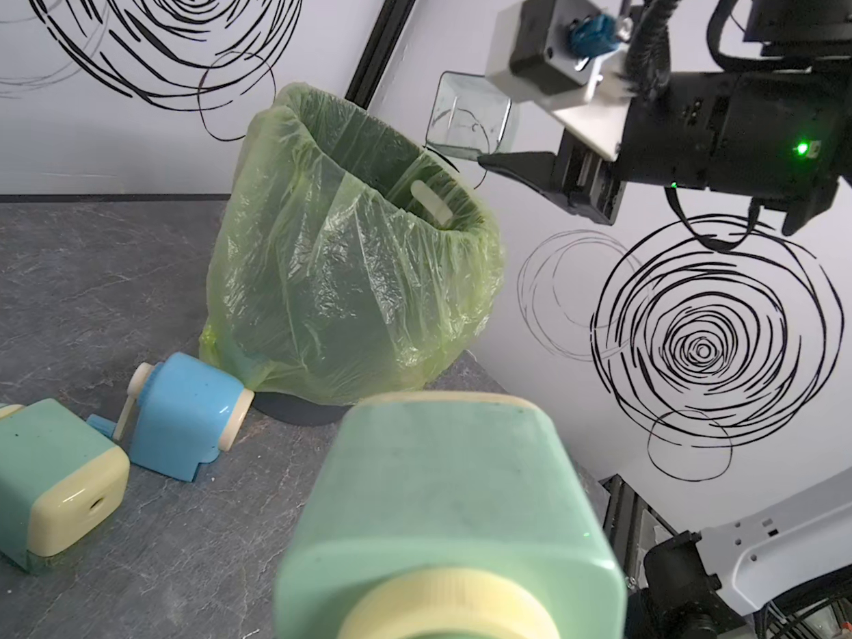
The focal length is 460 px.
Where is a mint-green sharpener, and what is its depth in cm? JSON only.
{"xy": [448, 590], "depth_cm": 6.4}
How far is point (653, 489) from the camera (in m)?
0.770
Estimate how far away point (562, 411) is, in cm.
79.9
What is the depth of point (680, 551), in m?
0.470
